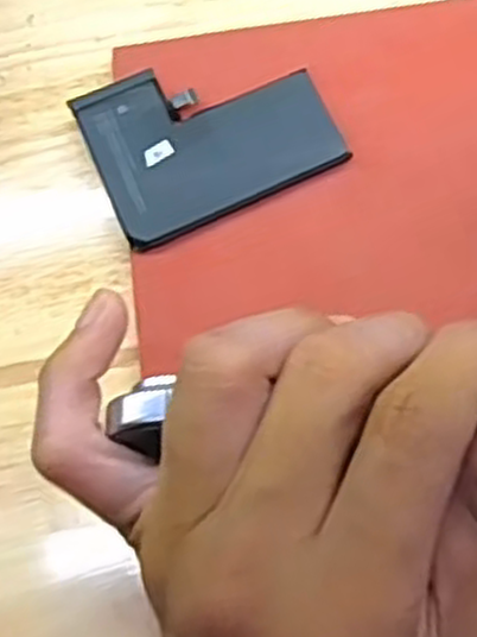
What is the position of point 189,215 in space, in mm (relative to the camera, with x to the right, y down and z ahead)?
(-16, -33, 282)

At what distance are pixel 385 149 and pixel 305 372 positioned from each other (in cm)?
12.5

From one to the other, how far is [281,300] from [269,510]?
0.107 m

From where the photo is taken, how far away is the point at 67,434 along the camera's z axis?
0.671 feet

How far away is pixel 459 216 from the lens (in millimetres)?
278

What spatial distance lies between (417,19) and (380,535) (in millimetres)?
200

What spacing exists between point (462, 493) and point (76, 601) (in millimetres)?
125

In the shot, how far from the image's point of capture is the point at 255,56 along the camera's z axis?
0.295m

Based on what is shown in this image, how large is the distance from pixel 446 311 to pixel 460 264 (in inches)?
0.63

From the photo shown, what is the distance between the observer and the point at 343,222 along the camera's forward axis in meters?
0.281

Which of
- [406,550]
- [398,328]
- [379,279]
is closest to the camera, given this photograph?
[406,550]

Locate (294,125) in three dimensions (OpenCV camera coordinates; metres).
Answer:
(0.019, -0.064, 0.287)

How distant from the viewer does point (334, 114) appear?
0.287m

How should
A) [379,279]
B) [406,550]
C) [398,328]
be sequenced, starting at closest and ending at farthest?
[406,550] → [398,328] → [379,279]

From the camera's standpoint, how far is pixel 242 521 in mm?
180

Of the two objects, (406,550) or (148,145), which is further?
(148,145)

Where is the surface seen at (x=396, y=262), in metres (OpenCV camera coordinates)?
(0.050, -0.018, 0.277)

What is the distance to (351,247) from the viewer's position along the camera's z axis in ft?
0.914

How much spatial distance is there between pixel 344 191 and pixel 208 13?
0.083 m

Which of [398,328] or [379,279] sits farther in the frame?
[379,279]

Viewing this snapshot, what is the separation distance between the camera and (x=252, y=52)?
0.970 feet

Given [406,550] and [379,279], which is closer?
[406,550]

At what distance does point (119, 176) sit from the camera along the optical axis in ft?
0.931
